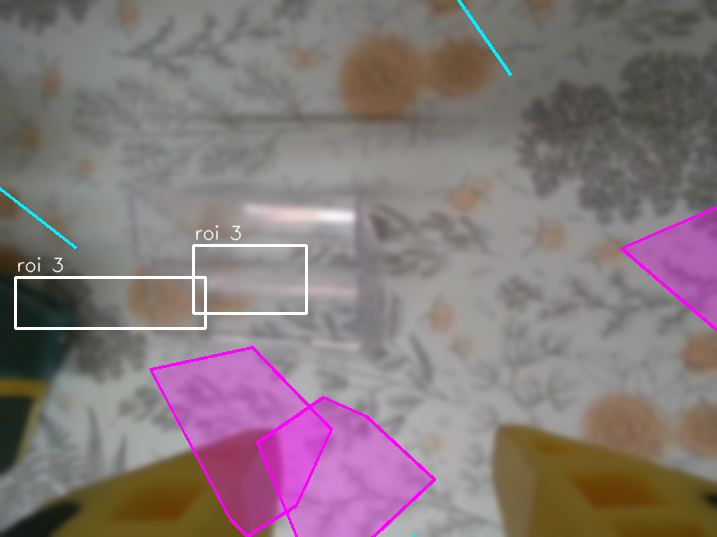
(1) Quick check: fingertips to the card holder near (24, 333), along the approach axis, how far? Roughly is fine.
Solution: Looks like 6 in.
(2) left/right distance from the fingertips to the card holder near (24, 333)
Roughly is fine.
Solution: From here, 8 in to the left.
